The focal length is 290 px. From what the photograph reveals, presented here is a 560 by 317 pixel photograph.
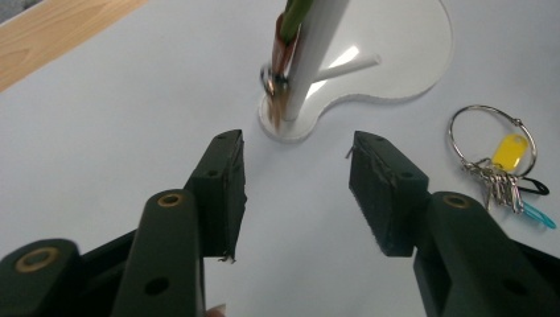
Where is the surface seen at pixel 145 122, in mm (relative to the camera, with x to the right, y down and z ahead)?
(-131, -36, 278)

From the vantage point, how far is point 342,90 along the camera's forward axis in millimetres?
290

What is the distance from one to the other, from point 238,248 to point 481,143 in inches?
11.02

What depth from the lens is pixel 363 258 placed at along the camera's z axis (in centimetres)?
27.5

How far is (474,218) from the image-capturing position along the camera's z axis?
0.220 feet

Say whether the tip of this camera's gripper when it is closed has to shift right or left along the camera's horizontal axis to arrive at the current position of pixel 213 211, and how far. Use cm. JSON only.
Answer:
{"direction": "left", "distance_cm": 2.3}

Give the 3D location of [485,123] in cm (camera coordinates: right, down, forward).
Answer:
(22.7, -3.9, 31.4)

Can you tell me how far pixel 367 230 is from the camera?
0.280 m

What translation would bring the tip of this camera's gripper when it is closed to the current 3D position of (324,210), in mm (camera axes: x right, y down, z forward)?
(38, 55, 172)

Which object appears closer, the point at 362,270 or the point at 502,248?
the point at 502,248

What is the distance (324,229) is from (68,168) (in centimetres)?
24.7

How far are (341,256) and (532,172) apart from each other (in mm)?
234

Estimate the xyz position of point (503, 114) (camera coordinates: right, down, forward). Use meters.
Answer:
(0.248, -0.049, 0.315)

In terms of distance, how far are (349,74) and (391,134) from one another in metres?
0.076

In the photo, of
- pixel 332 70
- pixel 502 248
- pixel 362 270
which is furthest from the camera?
pixel 332 70

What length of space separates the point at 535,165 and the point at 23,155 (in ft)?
1.703

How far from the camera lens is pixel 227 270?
0.856 feet

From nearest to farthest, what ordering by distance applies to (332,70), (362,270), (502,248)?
1. (502,248)
2. (362,270)
3. (332,70)

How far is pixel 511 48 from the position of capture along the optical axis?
1.104ft

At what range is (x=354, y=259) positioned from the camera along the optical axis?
27.4cm

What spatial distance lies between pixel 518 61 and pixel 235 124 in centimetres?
33.7

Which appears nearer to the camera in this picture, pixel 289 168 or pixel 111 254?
pixel 111 254

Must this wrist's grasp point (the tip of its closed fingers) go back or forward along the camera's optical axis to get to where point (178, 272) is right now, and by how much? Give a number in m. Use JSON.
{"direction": "back", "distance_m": 0.054}

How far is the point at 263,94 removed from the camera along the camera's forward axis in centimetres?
29.4

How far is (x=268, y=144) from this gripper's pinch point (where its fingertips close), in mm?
179

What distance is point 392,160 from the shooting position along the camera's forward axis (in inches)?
3.46

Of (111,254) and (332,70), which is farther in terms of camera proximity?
(332,70)
